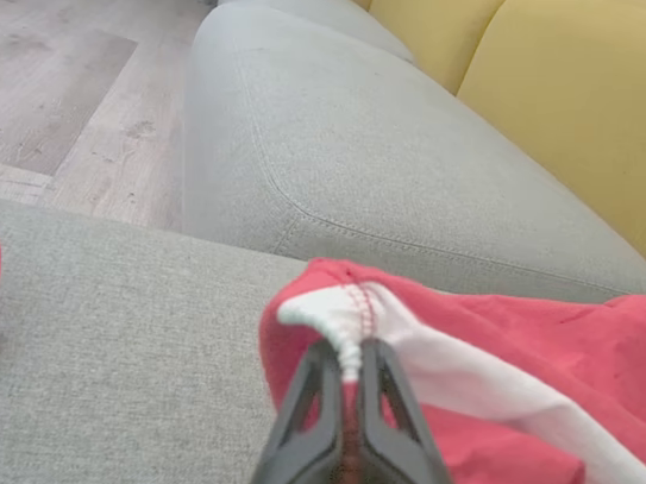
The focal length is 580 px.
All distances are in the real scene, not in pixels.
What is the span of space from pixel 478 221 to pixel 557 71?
2.329 feet

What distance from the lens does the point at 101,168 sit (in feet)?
4.003

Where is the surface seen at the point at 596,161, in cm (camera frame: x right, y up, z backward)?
(46.4, 13.7, -98.7)

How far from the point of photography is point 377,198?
580mm

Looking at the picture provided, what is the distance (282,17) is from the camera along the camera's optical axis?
1315 mm

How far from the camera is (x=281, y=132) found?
674 millimetres

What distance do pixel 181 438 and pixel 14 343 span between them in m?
0.073

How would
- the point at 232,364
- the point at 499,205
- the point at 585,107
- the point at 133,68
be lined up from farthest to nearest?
the point at 133,68
the point at 585,107
the point at 499,205
the point at 232,364

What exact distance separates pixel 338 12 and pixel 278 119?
4.553ft

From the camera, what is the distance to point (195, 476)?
184 mm

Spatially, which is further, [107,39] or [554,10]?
[107,39]

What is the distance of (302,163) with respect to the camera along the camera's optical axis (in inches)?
23.85

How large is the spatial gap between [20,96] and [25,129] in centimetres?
17.3

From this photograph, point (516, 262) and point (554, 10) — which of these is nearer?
point (516, 262)

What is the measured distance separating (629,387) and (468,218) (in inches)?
15.18

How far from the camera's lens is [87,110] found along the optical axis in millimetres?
1461

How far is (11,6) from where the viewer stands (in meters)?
1.979

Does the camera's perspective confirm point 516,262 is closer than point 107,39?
Yes

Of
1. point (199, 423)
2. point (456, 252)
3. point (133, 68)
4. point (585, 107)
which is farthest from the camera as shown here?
point (133, 68)

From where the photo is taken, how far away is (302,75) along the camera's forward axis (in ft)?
2.912

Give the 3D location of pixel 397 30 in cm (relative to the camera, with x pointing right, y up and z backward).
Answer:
(27.0, 74.7, -215.6)

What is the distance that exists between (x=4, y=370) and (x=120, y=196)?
3.242 feet

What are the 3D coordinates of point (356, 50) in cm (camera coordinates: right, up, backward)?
(7.0, 39.0, -124.5)
